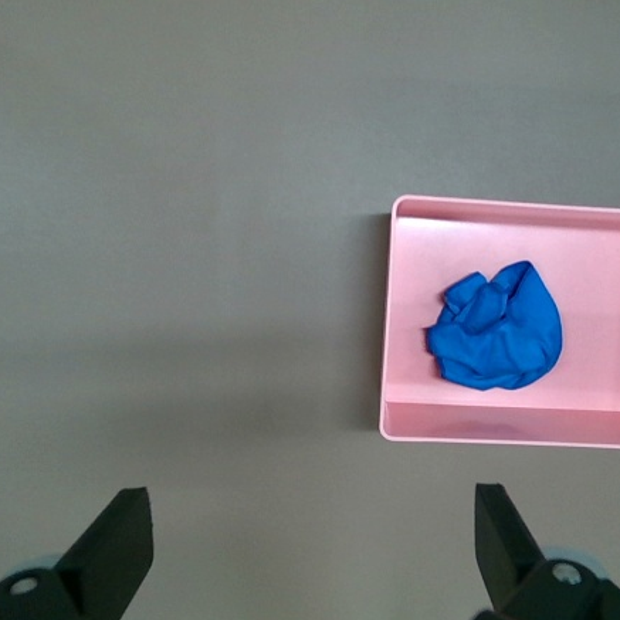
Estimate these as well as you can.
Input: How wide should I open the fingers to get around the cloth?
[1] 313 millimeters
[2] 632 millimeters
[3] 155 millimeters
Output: [3]
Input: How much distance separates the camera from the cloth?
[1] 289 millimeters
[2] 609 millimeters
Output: [2]
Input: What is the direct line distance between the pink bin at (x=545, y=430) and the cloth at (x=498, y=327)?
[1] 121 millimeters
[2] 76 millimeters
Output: [1]
